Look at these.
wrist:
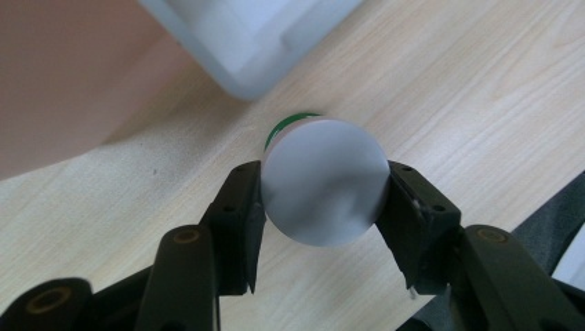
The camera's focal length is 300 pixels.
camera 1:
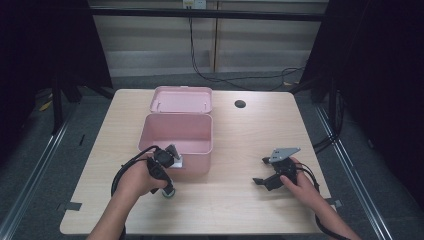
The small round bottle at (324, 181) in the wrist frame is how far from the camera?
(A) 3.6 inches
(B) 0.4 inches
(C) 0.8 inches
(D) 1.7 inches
(A)
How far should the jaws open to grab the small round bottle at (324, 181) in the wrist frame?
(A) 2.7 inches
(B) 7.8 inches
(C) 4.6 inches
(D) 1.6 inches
(D)
